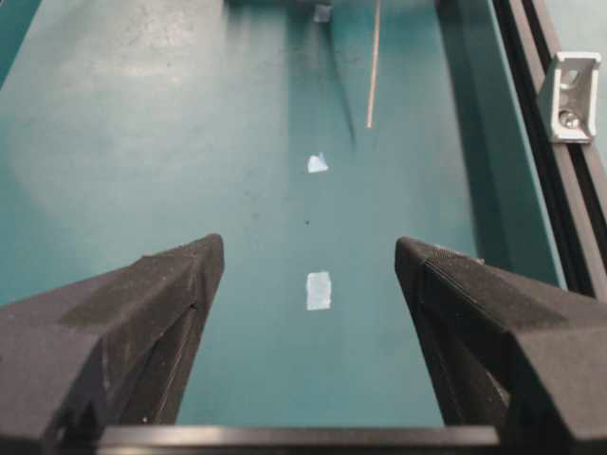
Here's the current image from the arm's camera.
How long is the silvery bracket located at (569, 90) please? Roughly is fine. approx. 4 cm
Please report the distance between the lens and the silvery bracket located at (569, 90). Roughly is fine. approx. 27 cm
